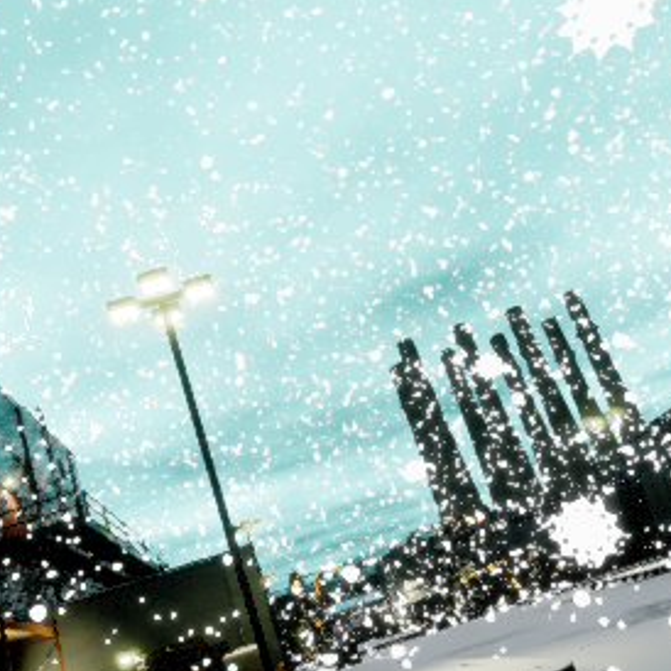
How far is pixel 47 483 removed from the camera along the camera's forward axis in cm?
3510

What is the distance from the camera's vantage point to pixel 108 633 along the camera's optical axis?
73.7 ft

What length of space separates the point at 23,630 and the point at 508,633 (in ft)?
62.9

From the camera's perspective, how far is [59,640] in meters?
22.3

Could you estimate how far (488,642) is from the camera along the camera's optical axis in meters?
28.2

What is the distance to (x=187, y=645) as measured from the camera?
22462 mm

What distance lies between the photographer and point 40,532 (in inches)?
986

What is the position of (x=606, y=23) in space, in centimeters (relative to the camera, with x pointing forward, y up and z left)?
(145, 52, -46)

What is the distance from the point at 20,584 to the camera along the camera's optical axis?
26289mm

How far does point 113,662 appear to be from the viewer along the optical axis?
2215cm

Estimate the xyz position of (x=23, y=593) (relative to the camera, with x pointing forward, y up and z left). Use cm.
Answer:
(2622, -927, 1115)

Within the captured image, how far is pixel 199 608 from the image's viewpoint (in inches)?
902

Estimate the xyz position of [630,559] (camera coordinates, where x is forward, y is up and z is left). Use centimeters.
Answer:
(8042, -2336, -2964)
